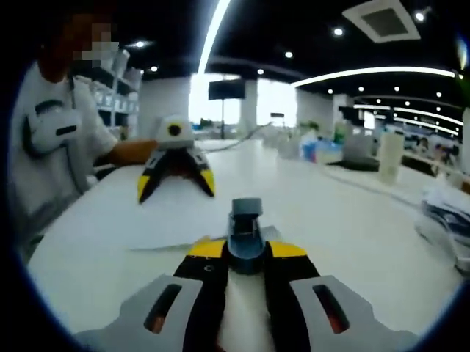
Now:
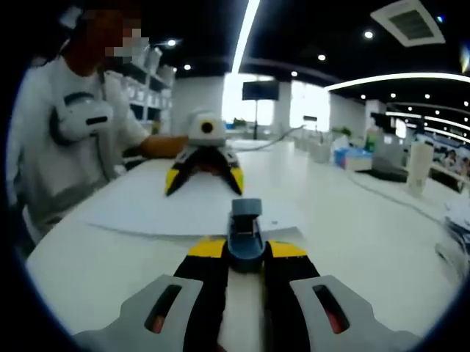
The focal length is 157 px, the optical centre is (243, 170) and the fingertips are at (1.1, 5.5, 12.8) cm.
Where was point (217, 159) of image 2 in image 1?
[186, 162]
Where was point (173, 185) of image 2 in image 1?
[145, 192]
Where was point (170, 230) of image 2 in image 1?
[146, 240]
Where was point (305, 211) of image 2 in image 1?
[280, 208]
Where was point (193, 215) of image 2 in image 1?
[168, 221]
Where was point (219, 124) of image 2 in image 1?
[186, 126]
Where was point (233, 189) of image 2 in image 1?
[205, 191]
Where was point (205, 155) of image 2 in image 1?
[174, 158]
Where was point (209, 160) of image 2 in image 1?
[179, 163]
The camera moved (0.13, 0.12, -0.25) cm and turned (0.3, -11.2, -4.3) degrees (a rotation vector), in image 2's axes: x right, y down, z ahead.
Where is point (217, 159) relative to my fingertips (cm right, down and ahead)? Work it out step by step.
Match in image 1: (186, 162)
Lens distortion: small
With the camera's turn undone = (186, 162) rotated by (-0.3, 11.2, 4.3) degrees = (219, 160)
Shift in x = 219 - 217 = 2 px, too small to triangulate
Estimated depth ~ 31.4 cm
Right of the camera ~ -5.4 cm
Down from the camera ~ -2.3 cm
Offset = (right, down, depth) - fingertips = (-5.4, -2.3, 31.4) - (1.1, 5.5, 12.8) = (-6.5, -7.8, 18.6) cm
Between the fingers? no
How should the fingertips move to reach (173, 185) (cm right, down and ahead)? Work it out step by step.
Match in image 1: (145, 192)
Lens distortion: too large to triangulate
Estimated depth ~ 23.2 cm
Right of the camera ~ -11.2 cm
Down from the camera ~ 2.5 cm
Offset = (right, down, depth) - fingertips = (-11.2, 2.5, 23.2) - (1.1, 5.5, 12.8) = (-12.3, -3.0, 10.4) cm
Between the fingers? no
